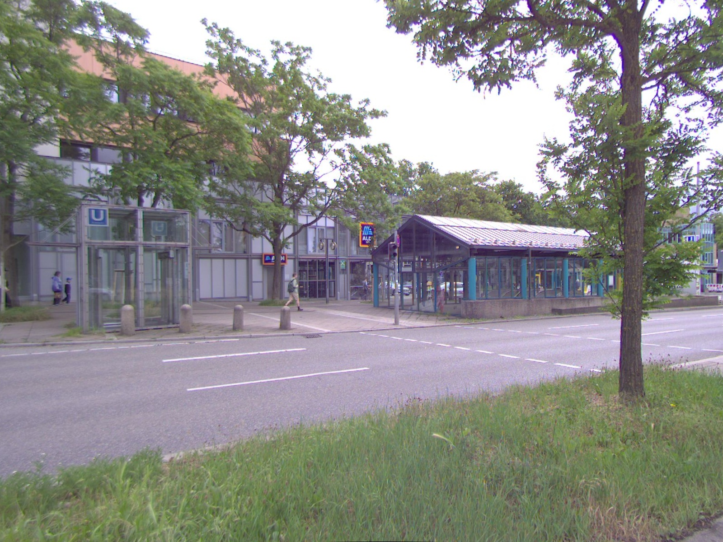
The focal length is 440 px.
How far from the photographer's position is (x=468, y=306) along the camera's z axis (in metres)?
18.2

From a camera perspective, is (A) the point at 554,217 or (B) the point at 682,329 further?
(B) the point at 682,329

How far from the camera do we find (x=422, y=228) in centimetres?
2336

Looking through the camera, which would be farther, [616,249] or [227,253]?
[227,253]

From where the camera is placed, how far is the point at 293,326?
14.3m

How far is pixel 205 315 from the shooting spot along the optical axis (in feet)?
55.1

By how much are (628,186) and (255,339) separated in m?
9.60

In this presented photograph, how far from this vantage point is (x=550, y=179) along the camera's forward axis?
476 cm

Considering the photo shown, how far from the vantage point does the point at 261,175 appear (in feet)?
81.7

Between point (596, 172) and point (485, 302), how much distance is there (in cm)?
1456

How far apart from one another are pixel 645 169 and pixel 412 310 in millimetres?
15614

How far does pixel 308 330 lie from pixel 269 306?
9.00 metres

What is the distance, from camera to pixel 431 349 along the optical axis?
9.42m

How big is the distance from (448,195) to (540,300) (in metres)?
16.0

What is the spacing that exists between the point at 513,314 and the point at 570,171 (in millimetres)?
15803

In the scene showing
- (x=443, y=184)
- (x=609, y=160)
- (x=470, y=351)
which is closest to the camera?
(x=609, y=160)

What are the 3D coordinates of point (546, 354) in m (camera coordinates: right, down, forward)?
(3.70, 1.60, 8.66)

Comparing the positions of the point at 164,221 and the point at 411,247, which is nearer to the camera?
the point at 164,221

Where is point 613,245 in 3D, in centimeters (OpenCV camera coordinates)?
(262, -26, 448)

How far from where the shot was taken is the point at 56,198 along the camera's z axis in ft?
51.7

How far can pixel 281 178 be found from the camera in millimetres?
27922

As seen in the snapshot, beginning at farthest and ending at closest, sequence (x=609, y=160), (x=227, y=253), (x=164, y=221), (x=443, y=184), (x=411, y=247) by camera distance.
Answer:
(x=443, y=184) > (x=227, y=253) > (x=411, y=247) > (x=164, y=221) > (x=609, y=160)

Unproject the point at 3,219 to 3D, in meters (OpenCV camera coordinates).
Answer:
(-14.71, -2.04, 19.25)
